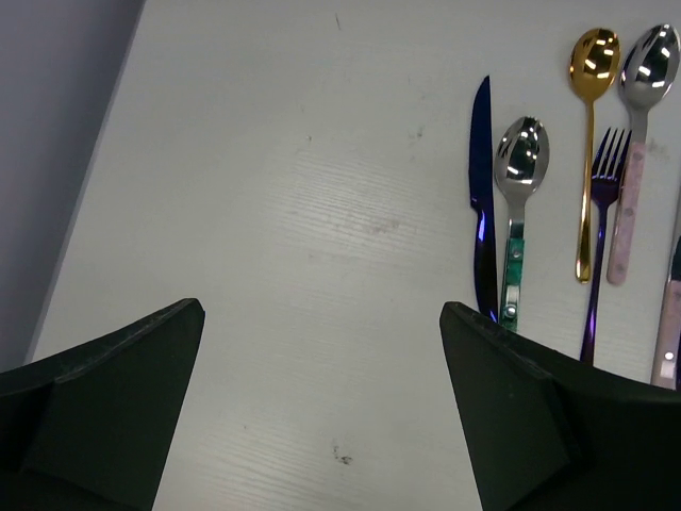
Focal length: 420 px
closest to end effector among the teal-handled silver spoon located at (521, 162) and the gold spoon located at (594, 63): the teal-handled silver spoon
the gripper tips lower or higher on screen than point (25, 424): higher
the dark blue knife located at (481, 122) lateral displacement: 12.7 centimetres to the right
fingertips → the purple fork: 30.9 centimetres
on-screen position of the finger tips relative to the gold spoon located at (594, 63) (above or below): below
